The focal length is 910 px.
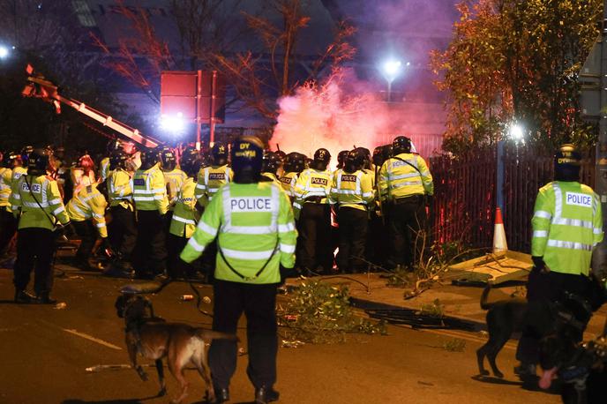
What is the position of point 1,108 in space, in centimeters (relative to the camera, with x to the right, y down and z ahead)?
(-977, -301, 2942)

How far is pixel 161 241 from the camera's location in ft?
48.8

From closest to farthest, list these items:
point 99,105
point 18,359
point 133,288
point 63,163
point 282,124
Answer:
point 133,288 → point 18,359 → point 63,163 → point 282,124 → point 99,105

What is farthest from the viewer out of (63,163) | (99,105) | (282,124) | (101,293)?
(99,105)

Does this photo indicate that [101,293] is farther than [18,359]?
Yes

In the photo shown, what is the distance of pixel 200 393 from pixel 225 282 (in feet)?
3.56

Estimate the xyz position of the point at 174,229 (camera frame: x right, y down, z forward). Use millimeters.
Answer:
(-2070, 445, 14578)

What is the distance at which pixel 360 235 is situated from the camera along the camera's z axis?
49.0 feet

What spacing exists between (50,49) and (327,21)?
12.3m

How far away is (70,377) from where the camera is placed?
770 centimetres

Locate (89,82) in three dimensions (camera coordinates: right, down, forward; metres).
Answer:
(-9.32, -5.21, 39.66)

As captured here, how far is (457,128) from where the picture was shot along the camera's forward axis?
1864 centimetres

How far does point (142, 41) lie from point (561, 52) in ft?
66.1

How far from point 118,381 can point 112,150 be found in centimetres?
950

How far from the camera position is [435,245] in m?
15.1

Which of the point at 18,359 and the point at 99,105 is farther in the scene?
the point at 99,105

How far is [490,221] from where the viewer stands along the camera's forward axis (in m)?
14.7

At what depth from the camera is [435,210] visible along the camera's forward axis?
1623 cm

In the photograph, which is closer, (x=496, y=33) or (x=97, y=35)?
(x=496, y=33)

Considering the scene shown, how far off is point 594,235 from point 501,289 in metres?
4.53

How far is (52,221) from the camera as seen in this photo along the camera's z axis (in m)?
11.8

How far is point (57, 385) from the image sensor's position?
744 cm

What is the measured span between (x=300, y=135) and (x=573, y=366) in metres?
20.3
